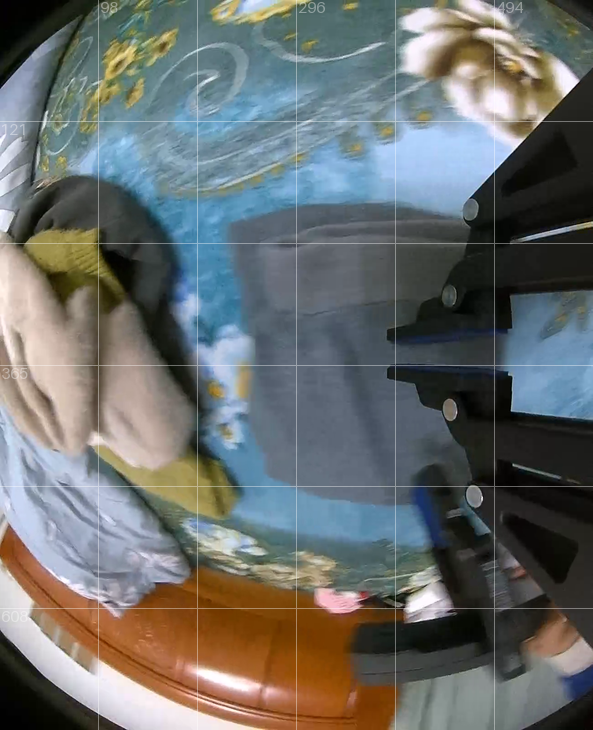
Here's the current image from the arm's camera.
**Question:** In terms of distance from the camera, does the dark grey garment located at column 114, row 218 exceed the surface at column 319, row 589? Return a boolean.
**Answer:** false

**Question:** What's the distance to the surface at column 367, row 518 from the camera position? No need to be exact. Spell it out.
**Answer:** three hundred forty-six millimetres

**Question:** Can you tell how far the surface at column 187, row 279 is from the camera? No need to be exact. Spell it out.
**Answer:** two hundred fourteen millimetres

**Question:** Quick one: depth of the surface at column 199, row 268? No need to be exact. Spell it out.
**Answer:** two hundred eight millimetres

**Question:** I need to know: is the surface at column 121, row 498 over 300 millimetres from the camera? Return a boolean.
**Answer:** true

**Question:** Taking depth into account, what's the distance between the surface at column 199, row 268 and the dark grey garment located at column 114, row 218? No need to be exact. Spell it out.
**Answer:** eighty-seven millimetres

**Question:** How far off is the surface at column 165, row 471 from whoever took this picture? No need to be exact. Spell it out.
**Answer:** three hundred five millimetres

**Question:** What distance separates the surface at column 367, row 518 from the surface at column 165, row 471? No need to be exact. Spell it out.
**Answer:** two hundred eighty-four millimetres

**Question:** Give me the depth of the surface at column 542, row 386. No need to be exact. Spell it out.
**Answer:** two hundred one millimetres

